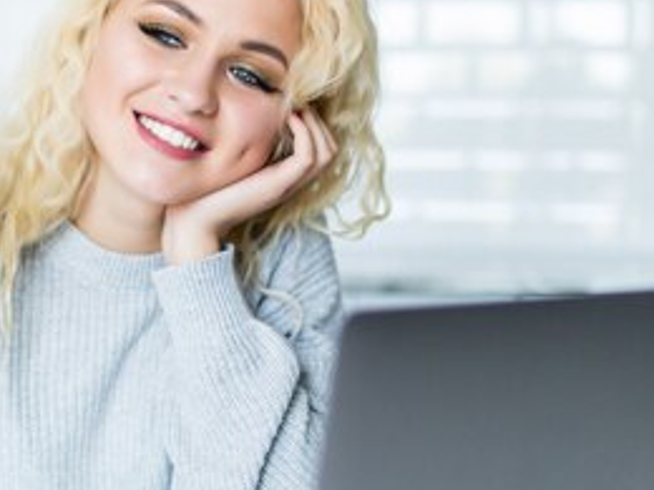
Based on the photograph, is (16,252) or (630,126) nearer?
(16,252)

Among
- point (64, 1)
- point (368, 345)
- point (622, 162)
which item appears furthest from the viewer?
point (622, 162)

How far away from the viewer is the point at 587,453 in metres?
0.69

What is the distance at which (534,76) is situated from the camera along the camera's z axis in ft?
9.78

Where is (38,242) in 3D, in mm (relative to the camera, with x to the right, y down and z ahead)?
(-247, -2, 1347)

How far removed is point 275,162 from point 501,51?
163 centimetres

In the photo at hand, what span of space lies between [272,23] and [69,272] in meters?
0.27

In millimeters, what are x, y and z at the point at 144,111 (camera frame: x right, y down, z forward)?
(-148, -108, 1281)

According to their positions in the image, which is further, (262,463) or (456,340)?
(262,463)

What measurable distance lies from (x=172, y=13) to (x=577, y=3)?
5.91 ft

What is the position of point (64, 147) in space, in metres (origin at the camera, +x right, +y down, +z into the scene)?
(-0.22, -0.08, 1.34)

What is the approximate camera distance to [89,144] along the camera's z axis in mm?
1355

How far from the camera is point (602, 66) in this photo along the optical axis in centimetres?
298

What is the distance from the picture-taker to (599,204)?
2.98 m

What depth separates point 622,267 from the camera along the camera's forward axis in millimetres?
2617

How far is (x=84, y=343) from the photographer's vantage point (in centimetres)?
133

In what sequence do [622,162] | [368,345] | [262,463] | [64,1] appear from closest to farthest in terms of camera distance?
[368,345], [262,463], [64,1], [622,162]

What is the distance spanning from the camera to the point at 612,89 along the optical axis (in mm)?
2980

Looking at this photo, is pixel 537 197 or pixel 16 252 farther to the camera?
pixel 537 197

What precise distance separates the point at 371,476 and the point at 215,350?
614 mm

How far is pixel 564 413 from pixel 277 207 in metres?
0.80

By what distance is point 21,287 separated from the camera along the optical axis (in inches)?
52.4

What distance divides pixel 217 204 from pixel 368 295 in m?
1.20
